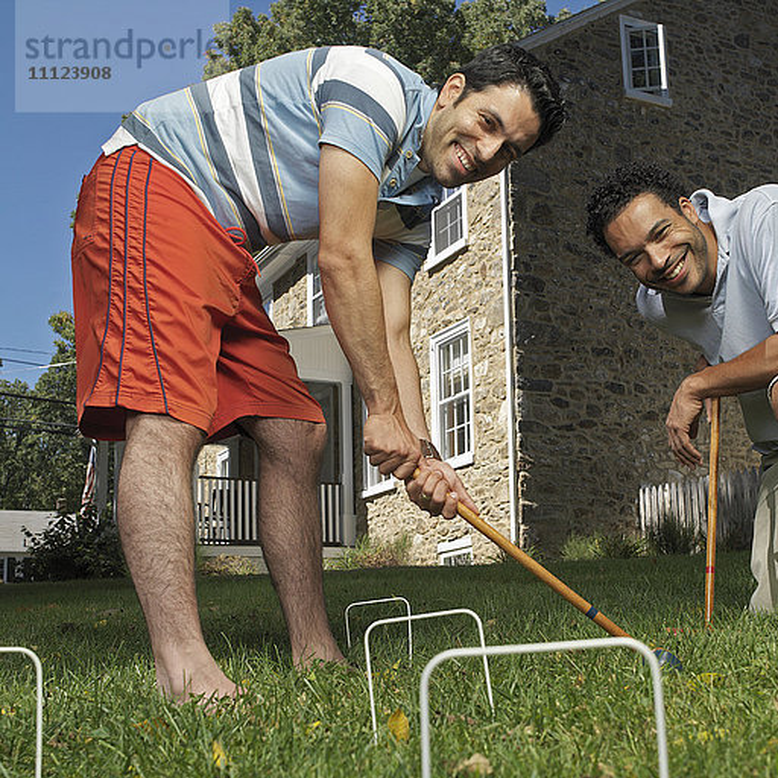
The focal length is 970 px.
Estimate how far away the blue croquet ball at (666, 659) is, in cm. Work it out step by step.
Opposite edges: (655, 656), (682, 663)
True size ~ 6.8 cm
Apparent size = sqrt((682 - 655)**2 + (663 - 656)**2) = 28 px
Depth = focal length * true size / apparent size = 970 * 6.8 / 28 = 235.6 cm
